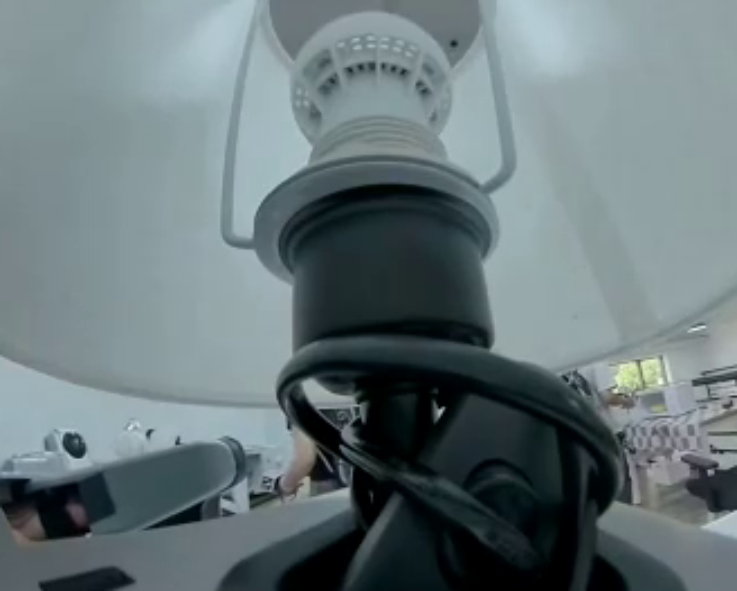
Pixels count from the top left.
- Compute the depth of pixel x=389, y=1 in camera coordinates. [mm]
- About 1810 millimetres from the camera.
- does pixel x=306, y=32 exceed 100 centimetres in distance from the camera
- Yes.
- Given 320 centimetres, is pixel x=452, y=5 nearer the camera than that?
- Yes.
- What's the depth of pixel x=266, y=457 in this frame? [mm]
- Its depth is about 1656 millimetres.
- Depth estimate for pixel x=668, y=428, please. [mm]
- Roughly 1653 millimetres.
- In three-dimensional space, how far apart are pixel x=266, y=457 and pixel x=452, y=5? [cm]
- approx 288.3 centimetres
